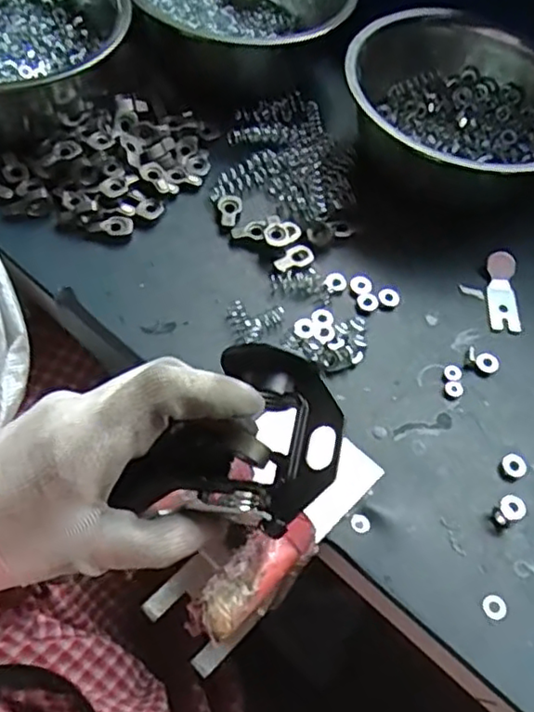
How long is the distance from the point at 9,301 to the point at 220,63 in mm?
229

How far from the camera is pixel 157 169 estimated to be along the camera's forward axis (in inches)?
18.40

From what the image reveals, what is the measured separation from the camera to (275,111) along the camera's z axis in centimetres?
51.2

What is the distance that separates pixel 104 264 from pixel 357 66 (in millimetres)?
228

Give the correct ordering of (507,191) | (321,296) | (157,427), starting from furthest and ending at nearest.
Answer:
1. (507,191)
2. (321,296)
3. (157,427)

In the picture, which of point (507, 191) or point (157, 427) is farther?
point (507, 191)

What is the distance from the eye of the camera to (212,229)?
0.460m

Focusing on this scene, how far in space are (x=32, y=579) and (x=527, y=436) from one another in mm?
288

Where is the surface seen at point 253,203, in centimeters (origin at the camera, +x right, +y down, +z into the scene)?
(-1.0, -11.3, 48.2)

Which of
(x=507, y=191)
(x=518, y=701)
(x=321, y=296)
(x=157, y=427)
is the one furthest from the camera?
(x=507, y=191)

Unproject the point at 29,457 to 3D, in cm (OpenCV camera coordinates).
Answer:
(-8.8, 3.8, 24.2)

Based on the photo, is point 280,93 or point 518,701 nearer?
point 518,701

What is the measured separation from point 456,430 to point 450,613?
10.8 centimetres

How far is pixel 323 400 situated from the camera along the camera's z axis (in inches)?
10.65

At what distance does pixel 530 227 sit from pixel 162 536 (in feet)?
1.217

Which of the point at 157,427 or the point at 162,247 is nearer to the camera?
the point at 157,427

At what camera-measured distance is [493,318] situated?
1.441 feet

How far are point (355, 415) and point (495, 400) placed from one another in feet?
0.301

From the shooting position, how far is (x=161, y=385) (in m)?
0.239

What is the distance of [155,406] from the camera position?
0.238 m

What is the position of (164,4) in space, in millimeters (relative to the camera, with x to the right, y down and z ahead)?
(-79, -274, 508)

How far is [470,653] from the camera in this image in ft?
1.079

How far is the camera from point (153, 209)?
46.2 centimetres
